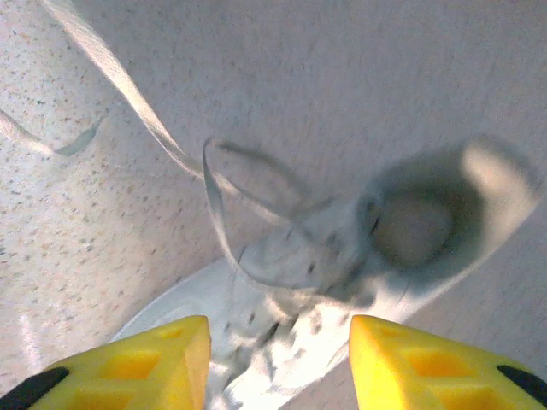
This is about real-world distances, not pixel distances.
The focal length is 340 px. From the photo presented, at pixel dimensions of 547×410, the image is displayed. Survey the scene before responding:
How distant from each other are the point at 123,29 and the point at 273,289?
27.8 centimetres

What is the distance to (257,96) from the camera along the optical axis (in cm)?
29.4

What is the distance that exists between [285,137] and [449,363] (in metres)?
0.237

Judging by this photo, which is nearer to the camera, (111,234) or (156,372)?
(156,372)

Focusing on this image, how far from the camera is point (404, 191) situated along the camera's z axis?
19.5 centimetres

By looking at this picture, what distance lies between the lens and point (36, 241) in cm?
23.3

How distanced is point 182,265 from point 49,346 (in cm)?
9.7

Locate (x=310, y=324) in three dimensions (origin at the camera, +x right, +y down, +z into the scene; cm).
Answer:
(1.6, 5.1, 14.8)

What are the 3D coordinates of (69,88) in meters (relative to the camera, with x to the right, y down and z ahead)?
(-0.170, -0.100, 0.274)

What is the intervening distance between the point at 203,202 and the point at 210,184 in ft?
0.051

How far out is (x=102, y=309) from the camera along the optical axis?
0.739 ft

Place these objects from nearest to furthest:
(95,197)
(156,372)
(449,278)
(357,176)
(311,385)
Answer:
1. (156,372)
2. (449,278)
3. (311,385)
4. (95,197)
5. (357,176)

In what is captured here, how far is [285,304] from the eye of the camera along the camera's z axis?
0.153 m

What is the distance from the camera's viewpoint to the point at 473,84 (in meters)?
0.330

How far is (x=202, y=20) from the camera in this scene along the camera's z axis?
31.3 cm

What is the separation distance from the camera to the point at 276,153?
27.9 cm

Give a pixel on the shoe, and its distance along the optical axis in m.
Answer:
(341,257), 0.150 m

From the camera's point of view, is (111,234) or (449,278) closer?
(449,278)
